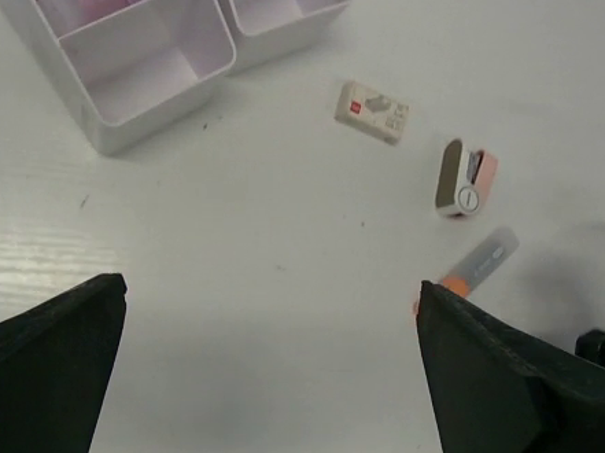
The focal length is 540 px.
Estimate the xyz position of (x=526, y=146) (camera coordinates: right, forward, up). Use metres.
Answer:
(0.206, 0.502, 0.074)

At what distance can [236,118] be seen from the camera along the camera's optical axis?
39.8cm

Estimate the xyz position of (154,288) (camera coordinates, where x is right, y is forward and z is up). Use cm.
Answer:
(-10.0, 35.9, -4.2)

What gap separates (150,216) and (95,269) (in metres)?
0.050

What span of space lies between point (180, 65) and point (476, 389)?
0.340 m

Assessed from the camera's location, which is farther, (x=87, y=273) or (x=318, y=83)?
(x=318, y=83)

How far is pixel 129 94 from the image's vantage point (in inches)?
14.51

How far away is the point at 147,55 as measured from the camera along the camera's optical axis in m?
0.363

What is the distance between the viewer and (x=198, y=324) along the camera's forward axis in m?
0.367

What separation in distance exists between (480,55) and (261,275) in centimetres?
29.2

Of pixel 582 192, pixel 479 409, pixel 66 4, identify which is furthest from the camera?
pixel 582 192

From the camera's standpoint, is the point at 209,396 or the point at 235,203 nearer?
the point at 209,396

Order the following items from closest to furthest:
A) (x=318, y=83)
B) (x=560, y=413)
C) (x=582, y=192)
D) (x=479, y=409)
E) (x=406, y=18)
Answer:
1. (x=560, y=413)
2. (x=479, y=409)
3. (x=318, y=83)
4. (x=406, y=18)
5. (x=582, y=192)

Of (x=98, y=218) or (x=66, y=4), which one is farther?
(x=98, y=218)

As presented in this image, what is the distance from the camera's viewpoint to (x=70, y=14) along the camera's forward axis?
0.301 metres

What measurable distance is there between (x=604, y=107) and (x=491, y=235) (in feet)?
0.678

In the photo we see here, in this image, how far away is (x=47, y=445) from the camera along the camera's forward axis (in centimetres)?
10.3

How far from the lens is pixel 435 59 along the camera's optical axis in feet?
1.561

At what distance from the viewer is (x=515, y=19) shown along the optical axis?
1.704ft

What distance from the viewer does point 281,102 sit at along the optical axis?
0.414 metres

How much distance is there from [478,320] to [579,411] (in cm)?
4.4

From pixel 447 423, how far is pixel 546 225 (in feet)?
1.398

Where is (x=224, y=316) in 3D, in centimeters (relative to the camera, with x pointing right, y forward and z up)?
(-5.5, 37.4, -6.3)
